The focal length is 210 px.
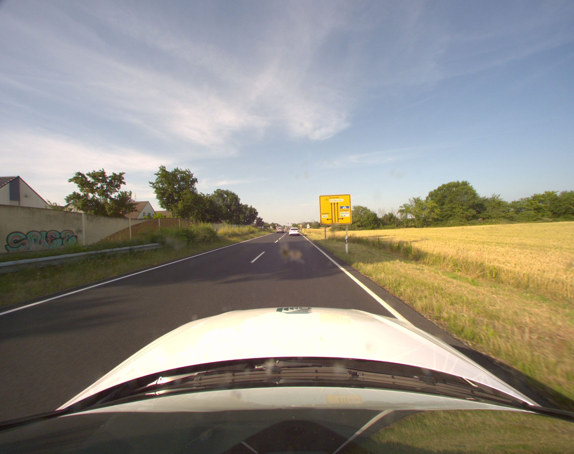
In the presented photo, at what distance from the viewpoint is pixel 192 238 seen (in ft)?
53.2

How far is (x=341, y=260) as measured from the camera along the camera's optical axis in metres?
9.55

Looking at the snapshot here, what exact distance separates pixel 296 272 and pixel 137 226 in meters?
29.6

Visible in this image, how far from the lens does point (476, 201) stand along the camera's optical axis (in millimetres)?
71026

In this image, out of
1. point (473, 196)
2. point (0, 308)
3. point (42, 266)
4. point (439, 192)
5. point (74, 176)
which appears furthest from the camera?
point (439, 192)

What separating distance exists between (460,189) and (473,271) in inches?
3221

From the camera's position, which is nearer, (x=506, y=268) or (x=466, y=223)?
(x=506, y=268)

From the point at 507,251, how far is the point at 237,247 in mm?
16568

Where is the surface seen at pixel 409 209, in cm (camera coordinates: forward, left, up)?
(6660, -3672, 483)

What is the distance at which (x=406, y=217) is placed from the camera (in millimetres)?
69756

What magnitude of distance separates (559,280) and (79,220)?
3148cm

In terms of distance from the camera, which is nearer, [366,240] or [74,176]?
[366,240]

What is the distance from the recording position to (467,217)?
71372mm

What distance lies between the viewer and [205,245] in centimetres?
1558

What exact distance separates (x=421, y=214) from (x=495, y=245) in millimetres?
60464

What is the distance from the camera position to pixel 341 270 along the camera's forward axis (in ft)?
24.3

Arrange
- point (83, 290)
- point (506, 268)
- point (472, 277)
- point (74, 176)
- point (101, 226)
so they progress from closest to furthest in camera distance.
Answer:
point (83, 290) → point (506, 268) → point (472, 277) → point (101, 226) → point (74, 176)

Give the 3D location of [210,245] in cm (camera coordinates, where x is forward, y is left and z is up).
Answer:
(1728, 652, -160)

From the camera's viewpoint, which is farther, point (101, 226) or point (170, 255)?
point (101, 226)

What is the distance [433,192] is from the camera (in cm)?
7959

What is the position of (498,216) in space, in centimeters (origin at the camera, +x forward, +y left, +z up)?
(6907, -6672, 288)

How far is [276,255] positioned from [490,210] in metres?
91.0

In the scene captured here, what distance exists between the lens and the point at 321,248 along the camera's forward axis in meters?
15.0
